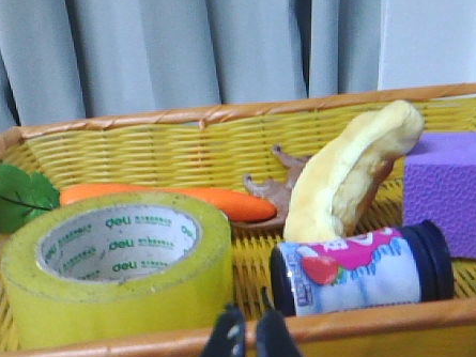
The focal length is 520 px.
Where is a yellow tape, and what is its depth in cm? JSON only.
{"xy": [128, 263], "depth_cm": 31.4}
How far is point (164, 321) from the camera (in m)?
0.22
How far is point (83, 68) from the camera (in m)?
0.61
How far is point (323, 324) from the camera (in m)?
0.17
